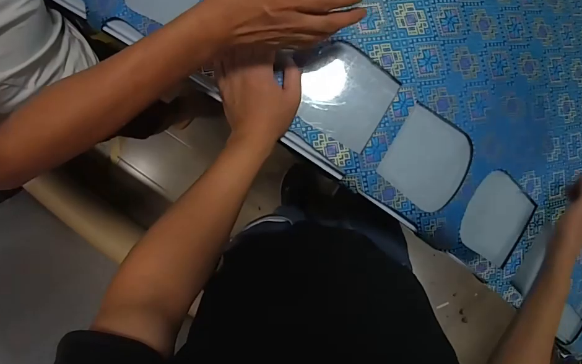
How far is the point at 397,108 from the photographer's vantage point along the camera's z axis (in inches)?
20.29

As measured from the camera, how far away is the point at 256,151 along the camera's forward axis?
0.461 metres

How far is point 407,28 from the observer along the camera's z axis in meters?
0.498

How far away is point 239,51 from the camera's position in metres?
0.469

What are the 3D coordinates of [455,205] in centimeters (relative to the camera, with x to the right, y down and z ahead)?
(24.7, 3.9, 52.9)

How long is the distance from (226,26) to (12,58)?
284 mm

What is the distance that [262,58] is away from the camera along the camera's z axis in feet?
1.531

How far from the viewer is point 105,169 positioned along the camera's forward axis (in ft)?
4.588

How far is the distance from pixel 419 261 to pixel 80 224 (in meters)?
1.358

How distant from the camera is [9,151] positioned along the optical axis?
266 millimetres

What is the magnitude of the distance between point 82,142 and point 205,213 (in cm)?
15.0

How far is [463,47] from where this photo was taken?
0.500 meters

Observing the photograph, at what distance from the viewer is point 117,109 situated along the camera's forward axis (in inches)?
12.96

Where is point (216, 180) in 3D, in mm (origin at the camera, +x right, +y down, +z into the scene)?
(-86, -1, 437)

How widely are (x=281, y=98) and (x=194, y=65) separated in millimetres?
141

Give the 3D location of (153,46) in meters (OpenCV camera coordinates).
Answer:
(-0.126, -0.128, 0.325)
